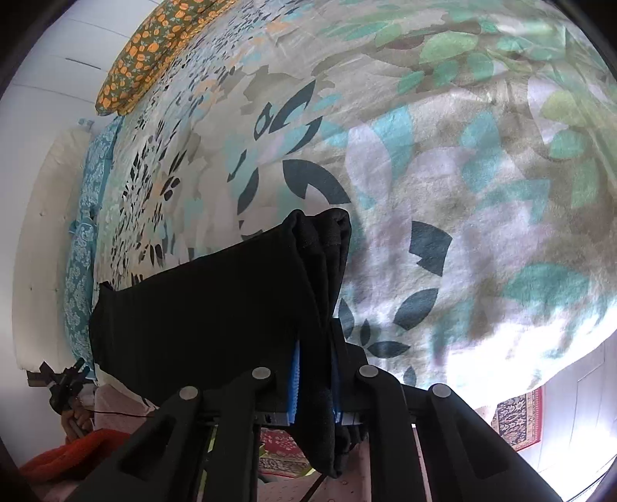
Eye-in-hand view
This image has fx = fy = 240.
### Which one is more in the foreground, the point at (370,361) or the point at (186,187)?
The point at (370,361) is closer to the camera.

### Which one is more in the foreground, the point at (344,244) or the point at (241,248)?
The point at (344,244) is closer to the camera.

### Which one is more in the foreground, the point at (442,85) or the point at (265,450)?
The point at (442,85) is closer to the camera.

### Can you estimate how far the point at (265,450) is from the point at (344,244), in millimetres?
About 932 millimetres.

